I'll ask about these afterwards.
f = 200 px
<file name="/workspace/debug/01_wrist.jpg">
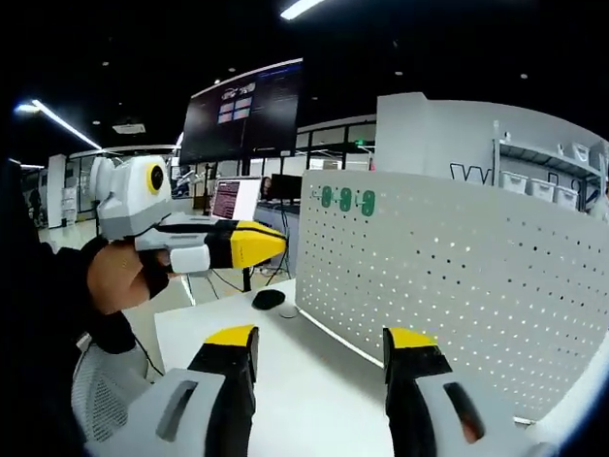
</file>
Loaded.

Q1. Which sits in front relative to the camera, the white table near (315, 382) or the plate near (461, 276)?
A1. That's the plate.

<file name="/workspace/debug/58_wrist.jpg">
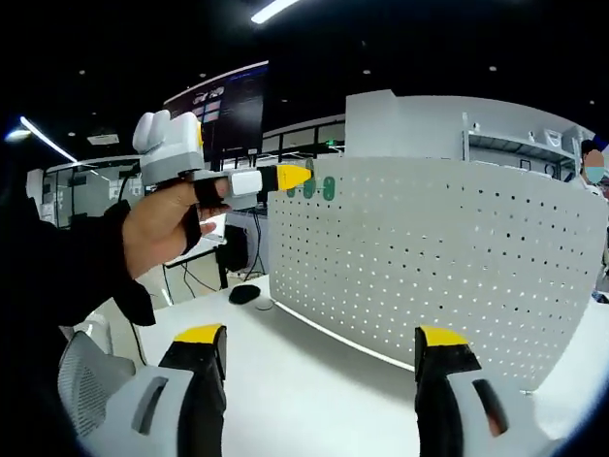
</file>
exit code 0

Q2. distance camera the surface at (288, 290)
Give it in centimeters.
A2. Around 49.6 centimetres.

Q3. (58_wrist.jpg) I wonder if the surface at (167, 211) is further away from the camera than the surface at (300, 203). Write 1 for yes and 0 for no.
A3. 0

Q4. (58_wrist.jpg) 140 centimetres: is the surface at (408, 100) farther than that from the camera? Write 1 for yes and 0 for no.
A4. 1

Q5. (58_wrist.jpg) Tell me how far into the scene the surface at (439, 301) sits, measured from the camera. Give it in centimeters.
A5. Its depth is about 24.9 centimetres.

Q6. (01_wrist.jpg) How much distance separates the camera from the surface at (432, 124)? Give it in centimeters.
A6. The depth is 214.1 centimetres.

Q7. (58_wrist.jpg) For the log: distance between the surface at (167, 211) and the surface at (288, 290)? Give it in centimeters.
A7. Best guess: 38.9 centimetres.

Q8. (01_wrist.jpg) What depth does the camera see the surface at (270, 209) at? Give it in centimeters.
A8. That's 270.3 centimetres.

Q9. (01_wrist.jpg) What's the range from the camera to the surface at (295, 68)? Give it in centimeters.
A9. Maybe 52.0 centimetres.

